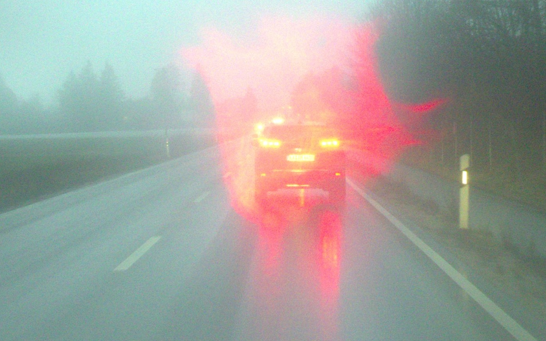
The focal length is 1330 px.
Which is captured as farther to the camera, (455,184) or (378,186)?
(378,186)

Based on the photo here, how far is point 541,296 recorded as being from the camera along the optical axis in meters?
12.6

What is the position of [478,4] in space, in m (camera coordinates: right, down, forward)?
(7.85, -6.32, 50.75)

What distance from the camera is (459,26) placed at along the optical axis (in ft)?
178

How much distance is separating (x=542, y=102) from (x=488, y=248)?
26.9 meters

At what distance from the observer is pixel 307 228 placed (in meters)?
24.5

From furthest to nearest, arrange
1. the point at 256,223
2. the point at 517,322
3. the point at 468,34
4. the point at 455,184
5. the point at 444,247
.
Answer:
the point at 468,34 > the point at 256,223 > the point at 455,184 > the point at 444,247 > the point at 517,322

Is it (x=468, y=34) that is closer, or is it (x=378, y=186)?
(x=378, y=186)

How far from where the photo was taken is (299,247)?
2453 cm

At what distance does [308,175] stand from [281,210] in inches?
31.6

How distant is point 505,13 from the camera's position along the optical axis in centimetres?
5207

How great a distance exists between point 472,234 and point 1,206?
1181 cm

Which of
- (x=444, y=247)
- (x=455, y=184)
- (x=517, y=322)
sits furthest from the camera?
(x=455, y=184)

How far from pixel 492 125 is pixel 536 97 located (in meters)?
24.3

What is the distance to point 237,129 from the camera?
80.6ft

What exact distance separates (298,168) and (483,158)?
587 centimetres

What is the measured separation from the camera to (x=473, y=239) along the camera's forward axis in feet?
62.0

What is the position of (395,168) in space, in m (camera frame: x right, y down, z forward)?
(2.26, -0.04, 24.50)

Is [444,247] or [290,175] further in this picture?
[290,175]

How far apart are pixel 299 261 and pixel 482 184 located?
6.13 metres

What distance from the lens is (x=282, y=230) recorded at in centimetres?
2460

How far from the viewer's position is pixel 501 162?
1911 centimetres

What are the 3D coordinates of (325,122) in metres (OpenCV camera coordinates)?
(0.97, -0.87, 24.39)
